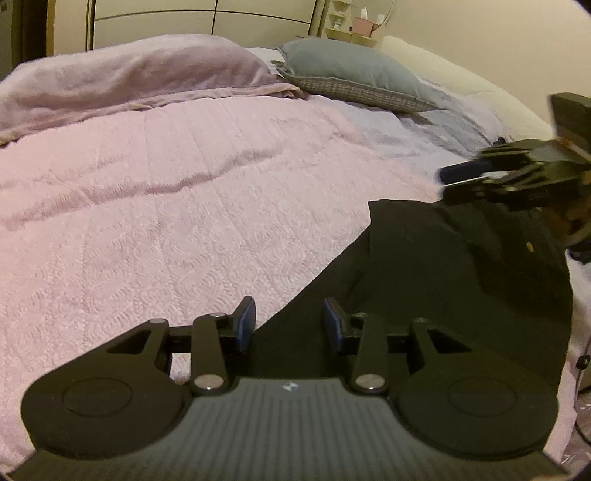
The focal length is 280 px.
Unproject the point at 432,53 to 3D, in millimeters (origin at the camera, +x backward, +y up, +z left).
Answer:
(-1064, 969, -727)

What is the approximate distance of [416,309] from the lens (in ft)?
0.538

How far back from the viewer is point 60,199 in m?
0.212

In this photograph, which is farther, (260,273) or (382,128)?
(382,128)

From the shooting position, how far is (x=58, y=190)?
0.219 m

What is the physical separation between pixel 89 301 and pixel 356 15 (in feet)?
6.954

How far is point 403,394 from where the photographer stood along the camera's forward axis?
2.15 inches

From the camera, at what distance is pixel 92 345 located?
124 millimetres

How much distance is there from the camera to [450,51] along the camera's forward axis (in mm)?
1061

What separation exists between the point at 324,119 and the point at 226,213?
331 millimetres

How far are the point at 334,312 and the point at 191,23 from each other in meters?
1.980

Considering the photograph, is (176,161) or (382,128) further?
(382,128)

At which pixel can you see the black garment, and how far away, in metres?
(462, 281), 0.186 metres

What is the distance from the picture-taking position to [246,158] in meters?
0.337

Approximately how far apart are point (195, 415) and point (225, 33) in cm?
208.9

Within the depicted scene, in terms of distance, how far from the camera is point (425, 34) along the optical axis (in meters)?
1.124

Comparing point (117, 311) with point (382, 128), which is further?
point (382, 128)

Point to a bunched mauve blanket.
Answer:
(129,70)

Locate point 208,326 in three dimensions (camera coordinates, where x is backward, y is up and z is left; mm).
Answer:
(-93, -31, 30)
